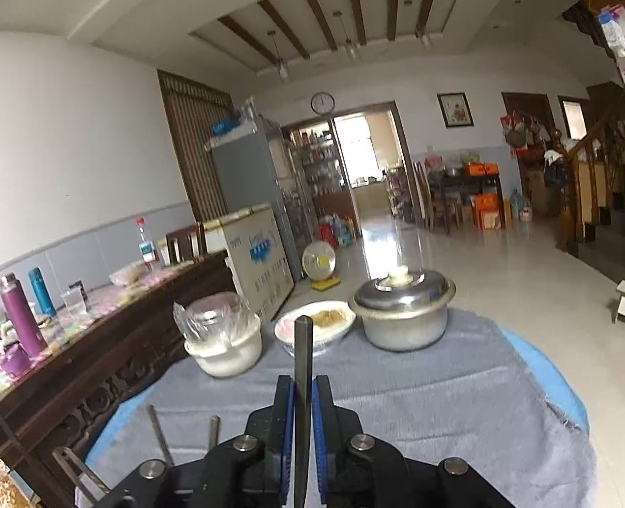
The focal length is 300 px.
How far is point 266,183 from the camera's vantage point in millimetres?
3030

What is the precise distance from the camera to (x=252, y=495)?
0.182 feet

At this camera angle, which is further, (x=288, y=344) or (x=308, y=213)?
(x=308, y=213)

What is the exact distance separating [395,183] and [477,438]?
500.7 centimetres

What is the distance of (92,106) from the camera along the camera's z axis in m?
1.550

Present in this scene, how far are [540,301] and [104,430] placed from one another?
2332mm

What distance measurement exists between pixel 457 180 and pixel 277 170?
7.840 feet

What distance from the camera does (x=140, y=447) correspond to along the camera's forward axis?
39.9cm

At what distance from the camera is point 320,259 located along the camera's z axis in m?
2.809

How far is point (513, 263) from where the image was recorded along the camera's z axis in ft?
7.718

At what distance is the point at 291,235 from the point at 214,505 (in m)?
3.084

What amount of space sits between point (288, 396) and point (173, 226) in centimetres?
251.5

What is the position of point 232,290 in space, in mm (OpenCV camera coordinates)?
(-307, 138, 1131)

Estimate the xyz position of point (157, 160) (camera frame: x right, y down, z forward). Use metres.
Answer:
(-1.285, -0.844, 2.248)

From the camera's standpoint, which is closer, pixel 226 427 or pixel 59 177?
pixel 226 427

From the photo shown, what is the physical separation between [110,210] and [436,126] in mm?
4402

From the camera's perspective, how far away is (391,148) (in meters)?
4.709

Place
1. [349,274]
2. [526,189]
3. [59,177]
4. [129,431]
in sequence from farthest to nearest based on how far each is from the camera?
[526,189], [349,274], [59,177], [129,431]

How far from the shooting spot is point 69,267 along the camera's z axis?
1.297 metres

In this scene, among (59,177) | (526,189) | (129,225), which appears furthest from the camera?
(526,189)

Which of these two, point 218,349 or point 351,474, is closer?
point 351,474

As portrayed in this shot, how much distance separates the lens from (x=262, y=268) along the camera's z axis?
2334mm

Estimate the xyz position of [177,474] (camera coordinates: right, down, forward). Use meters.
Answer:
(-0.036, 0.057, 0.058)
